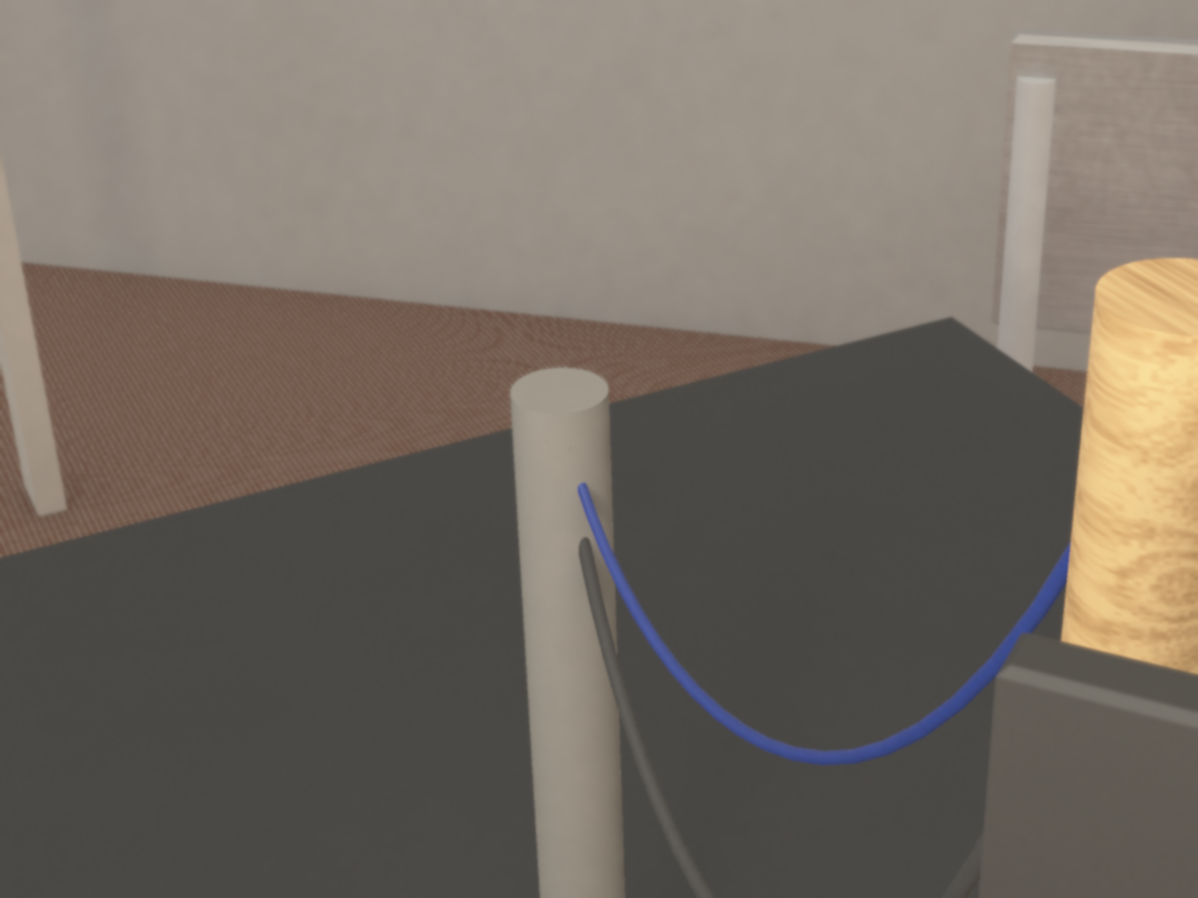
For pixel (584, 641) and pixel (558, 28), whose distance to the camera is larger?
pixel (558, 28)
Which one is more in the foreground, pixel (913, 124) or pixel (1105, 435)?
pixel (1105, 435)
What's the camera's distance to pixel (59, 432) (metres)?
2.79
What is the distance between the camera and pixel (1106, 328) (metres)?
0.31
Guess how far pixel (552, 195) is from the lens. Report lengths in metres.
2.95
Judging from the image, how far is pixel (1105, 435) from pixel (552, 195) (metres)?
2.66
